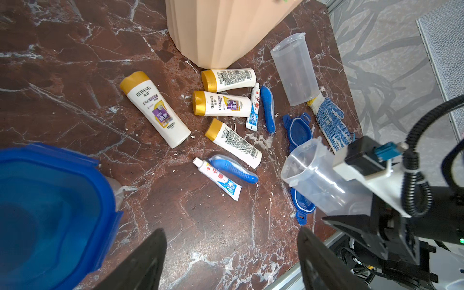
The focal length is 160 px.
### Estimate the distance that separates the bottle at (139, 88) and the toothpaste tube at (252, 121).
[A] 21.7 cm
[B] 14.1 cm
A

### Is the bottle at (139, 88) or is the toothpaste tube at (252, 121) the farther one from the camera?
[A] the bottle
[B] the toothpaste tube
B

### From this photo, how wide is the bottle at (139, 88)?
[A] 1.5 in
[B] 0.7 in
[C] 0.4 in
A

